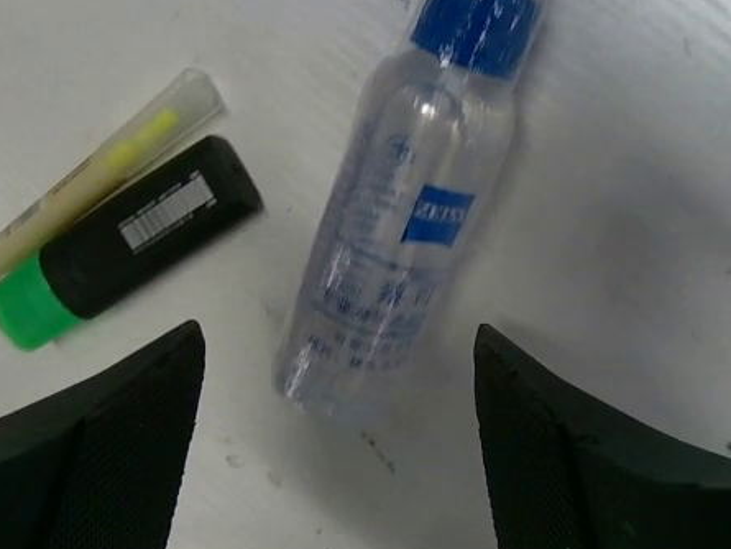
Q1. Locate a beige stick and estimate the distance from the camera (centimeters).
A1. x=92, y=176, 18.6 centimeters

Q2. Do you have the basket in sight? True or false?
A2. False.

